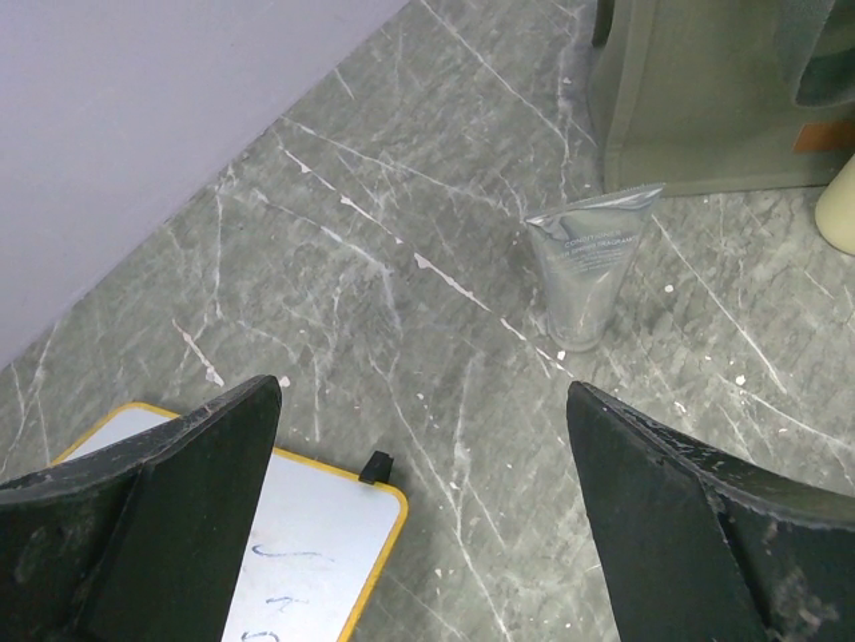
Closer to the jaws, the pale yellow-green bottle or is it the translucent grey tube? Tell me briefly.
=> The translucent grey tube sits closer.
